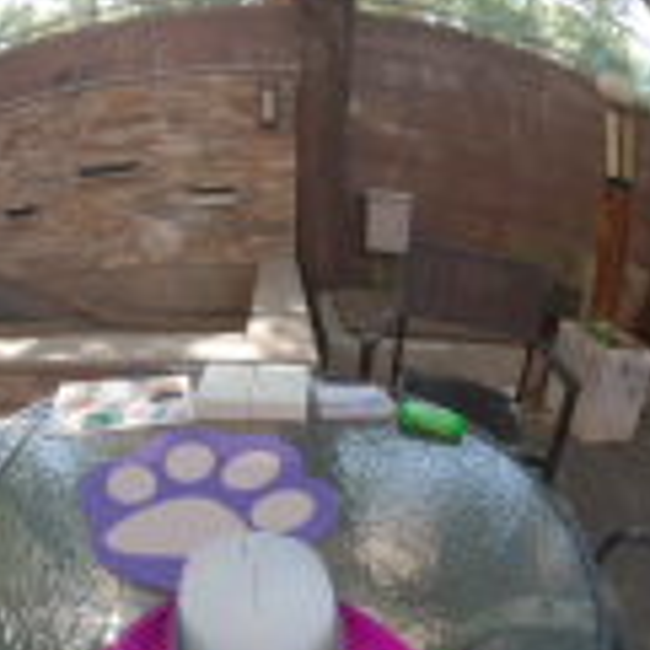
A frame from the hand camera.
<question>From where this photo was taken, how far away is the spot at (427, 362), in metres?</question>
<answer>2.467 metres</answer>
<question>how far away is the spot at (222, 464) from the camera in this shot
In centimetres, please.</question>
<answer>50.6 centimetres</answer>
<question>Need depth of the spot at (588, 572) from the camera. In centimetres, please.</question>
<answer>38.0 centimetres</answer>
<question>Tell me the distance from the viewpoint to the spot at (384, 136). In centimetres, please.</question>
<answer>325.5 centimetres</answer>
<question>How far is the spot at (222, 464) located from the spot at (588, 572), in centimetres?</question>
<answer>42.7 centimetres</answer>
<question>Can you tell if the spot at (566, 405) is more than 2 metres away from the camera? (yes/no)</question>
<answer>no</answer>
